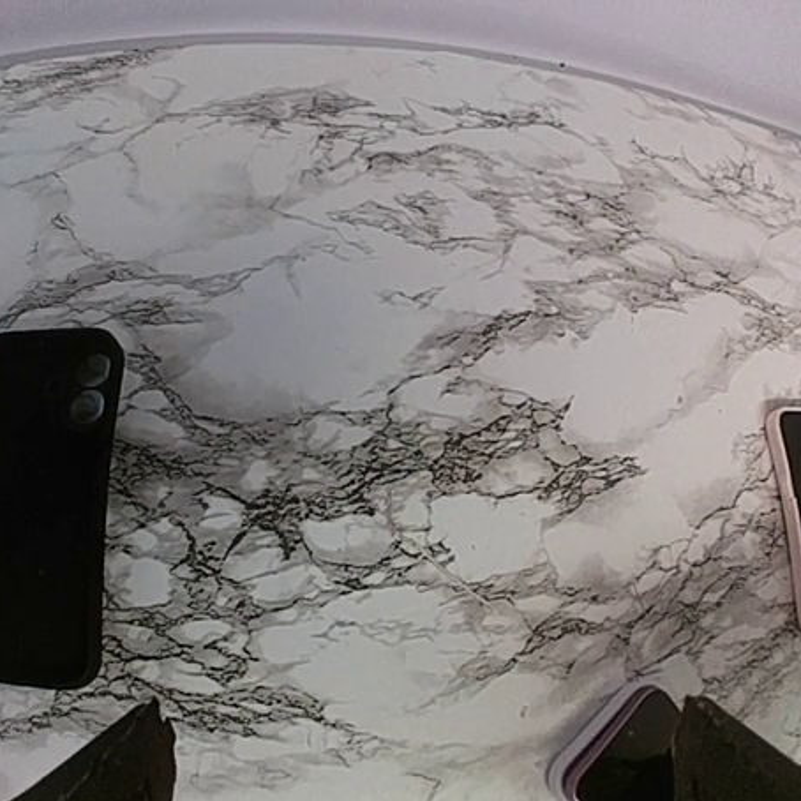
If the robot must leave behind whichever item appears nearer the top of the photo, which of the magenta phone at [611, 775] or the black phone at [20, 551] does it take?
the magenta phone
From the camera's view, would pushing the black phone at [20, 551] on its right side make it slide toward the magenta phone at [611, 775]?
no
Passing an item from the spot of the black phone at [20, 551] to the spot of the magenta phone at [611, 775], which image direction does it move: left or right?
right
